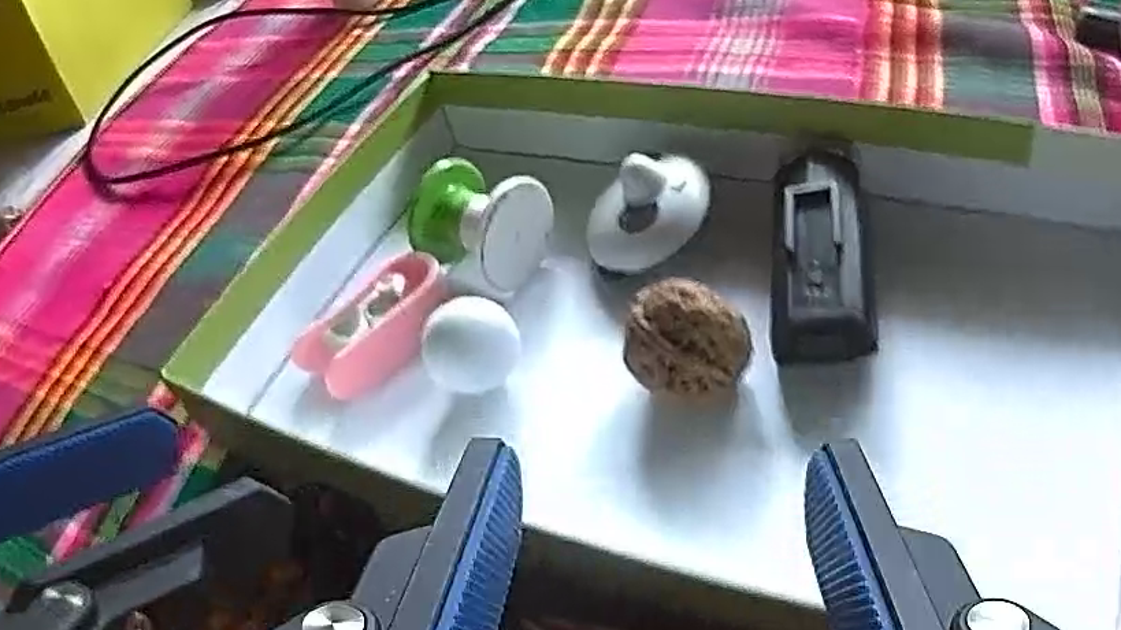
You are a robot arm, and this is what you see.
Question: Which direction, right or left, would a robot push the white ball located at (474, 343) to get it to the box located at (1021, 410)?
Answer: right

Question: Pretend the robot grabs the walnut and brings it to the box located at (1021, 410). Does the gripper carry it left or right in the frame?
Answer: right

Question: Does the width of the walnut fall short of 1.8 inches?
Answer: yep

Question: Is the white ball over 0.59 inches wide?
Answer: yep

